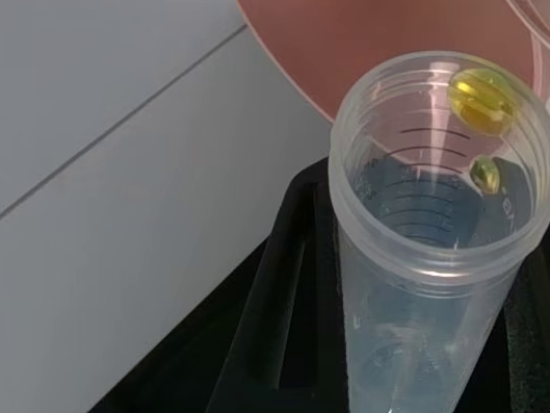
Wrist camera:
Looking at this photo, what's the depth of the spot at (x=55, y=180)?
It's about 41.4 centimetres away.
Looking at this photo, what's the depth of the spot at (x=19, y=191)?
It's about 39.7 centimetres away.
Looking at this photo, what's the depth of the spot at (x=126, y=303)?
It's about 60.4 centimetres away.
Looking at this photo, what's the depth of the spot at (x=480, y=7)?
It's about 27.0 centimetres away.
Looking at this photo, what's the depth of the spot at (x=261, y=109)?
It's about 56.4 centimetres away.
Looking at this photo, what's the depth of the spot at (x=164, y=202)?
It's about 53.7 centimetres away.
